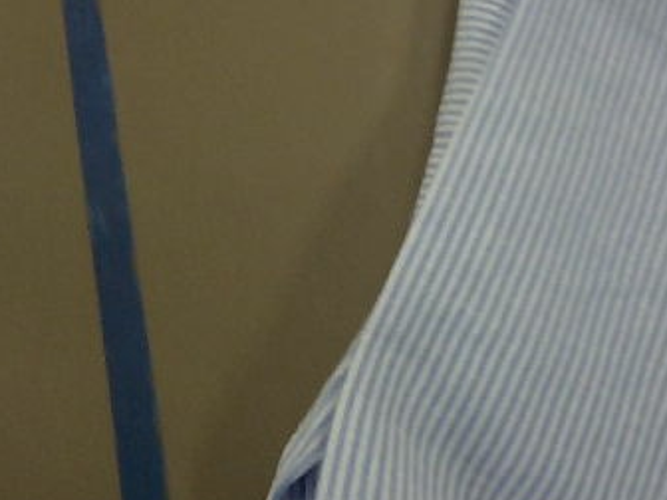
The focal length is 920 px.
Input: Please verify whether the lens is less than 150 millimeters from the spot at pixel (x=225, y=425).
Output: No.
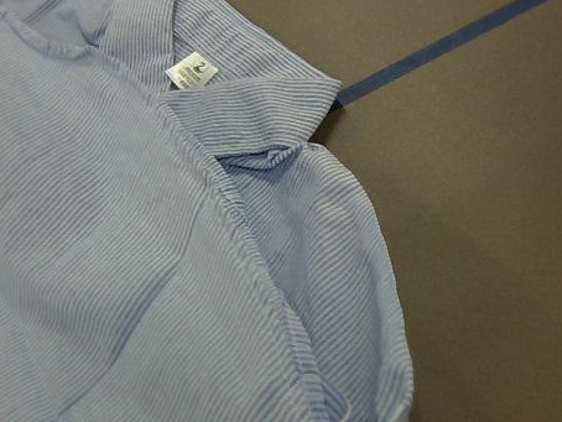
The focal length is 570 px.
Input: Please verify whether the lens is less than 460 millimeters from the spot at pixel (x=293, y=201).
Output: Yes.
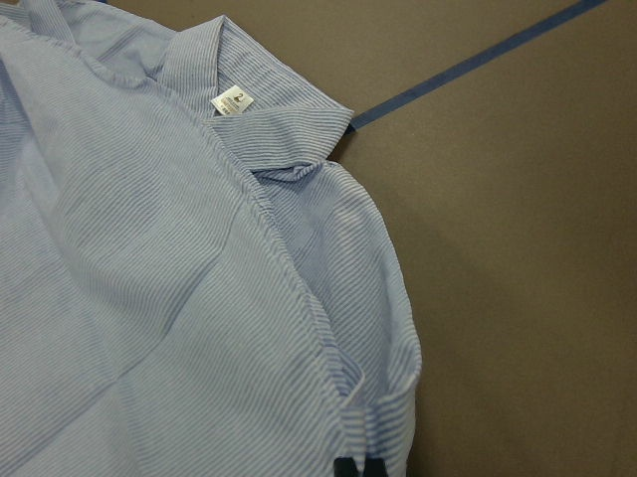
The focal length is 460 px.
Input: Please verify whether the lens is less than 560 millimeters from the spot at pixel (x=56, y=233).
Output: Yes.
